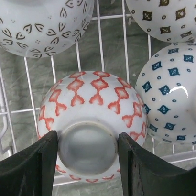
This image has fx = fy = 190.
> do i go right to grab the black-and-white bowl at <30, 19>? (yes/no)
no
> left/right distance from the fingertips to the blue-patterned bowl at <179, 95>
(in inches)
3.1 in right
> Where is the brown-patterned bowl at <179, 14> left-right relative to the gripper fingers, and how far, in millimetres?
76 mm right
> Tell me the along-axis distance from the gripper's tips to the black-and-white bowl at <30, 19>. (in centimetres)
around 6.4 cm
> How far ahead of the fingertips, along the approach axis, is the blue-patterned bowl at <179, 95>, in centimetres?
around 3.9 cm
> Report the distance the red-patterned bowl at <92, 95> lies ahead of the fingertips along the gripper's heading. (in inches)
around 1.1 in
